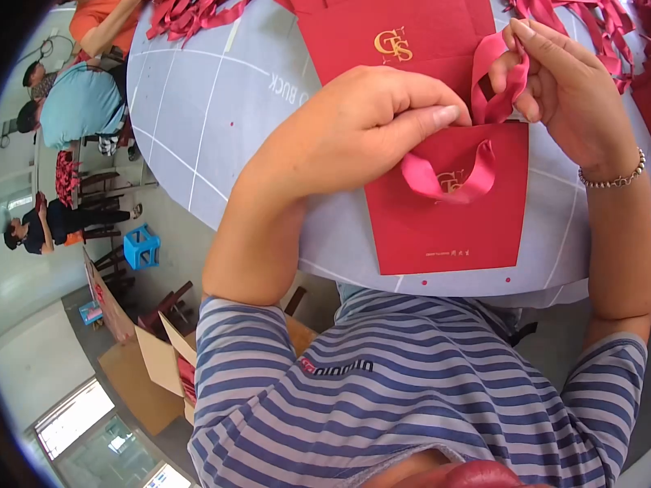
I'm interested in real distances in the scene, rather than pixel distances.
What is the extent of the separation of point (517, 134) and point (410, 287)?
17.6 cm

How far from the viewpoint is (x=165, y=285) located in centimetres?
198.2

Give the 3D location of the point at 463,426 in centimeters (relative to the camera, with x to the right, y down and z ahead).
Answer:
(10.0, 14.2, 13.2)

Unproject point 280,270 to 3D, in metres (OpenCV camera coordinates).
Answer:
(-0.045, 0.026, 0.242)

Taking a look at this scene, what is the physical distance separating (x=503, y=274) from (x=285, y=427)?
9.41 inches

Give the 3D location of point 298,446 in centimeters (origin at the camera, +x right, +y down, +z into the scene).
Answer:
(-2.5, 14.3, 13.4)

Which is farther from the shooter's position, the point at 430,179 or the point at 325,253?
the point at 325,253

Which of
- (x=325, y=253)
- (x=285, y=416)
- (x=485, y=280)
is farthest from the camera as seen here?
(x=325, y=253)

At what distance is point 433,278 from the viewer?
0.230 meters

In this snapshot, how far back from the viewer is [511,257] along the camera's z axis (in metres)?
0.190

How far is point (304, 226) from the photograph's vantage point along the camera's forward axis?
0.888ft

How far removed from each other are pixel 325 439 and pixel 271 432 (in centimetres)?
4.0

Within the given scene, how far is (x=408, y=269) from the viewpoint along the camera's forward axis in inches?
8.87

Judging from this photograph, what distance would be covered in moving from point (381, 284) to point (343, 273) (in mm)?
42

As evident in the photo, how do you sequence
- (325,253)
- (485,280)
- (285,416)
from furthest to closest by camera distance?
(325,253) > (485,280) > (285,416)

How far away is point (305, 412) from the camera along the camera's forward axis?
164 millimetres

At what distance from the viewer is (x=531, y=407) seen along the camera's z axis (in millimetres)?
120

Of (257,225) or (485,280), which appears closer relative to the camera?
(257,225)

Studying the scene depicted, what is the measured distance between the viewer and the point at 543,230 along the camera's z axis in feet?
0.573

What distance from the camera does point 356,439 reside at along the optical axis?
5.56 inches

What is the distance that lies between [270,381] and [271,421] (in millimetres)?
39

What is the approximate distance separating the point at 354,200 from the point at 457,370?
0.626 feet

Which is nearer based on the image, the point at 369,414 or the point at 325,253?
the point at 369,414
